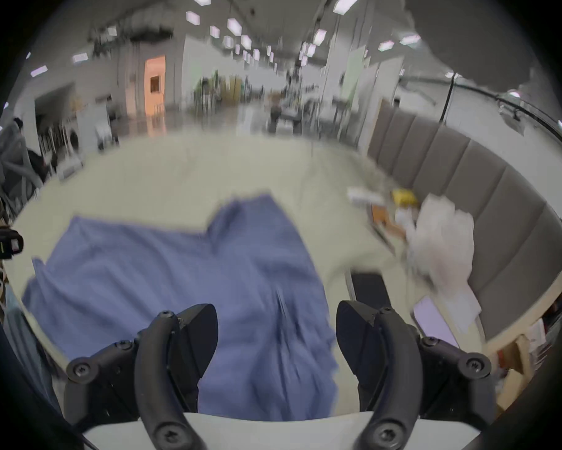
The surface at (232, 120) closer than 600 centimeters to the lens?
A) No
B) Yes
B)
The surface at (196, 186) closer than 20 centimeters to the lens?
A) Yes
B) No
B)
The surface at (204, 157) closer than 120 centimeters to the lens?
A) No
B) Yes
B)
The surface at (174, 235) closer than 41 centimeters to the lens?
A) Yes
B) No
A)
The surface at (312, 168) closer than 130 centimeters to the lens?
A) Yes
B) No
A)
The surface at (289, 97) closer than 800 centimeters to the lens?
A) No
B) Yes
B)
Camera-to-surface at (305, 328) range?
A) 13 centimeters
B) 7 centimeters
C) 23 centimeters
D) 40 centimeters
C)
